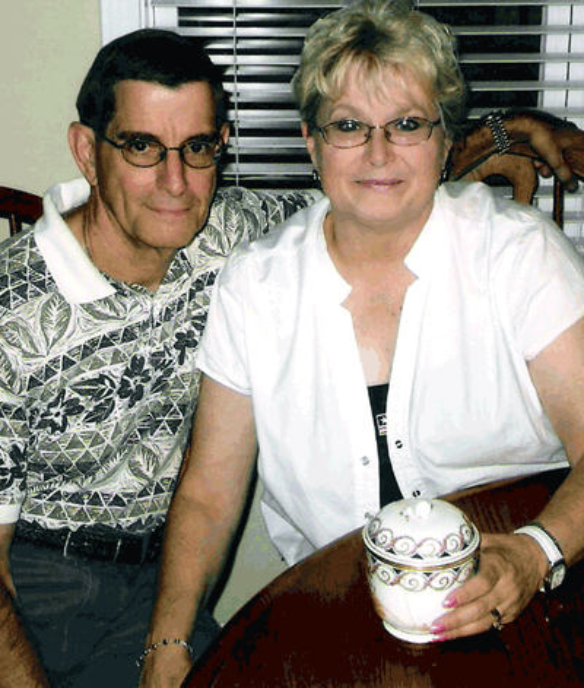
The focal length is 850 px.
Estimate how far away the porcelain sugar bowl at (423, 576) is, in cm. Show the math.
Opposite edges: (421, 497), (421, 644)
Physical size ≈ 15.5 cm
Size in the image = 644 − 497 = 147 px
Distance from the camera = focal length × physical size ÷ size in the image = 850 × 15.5 ÷ 147 = 89.6 cm
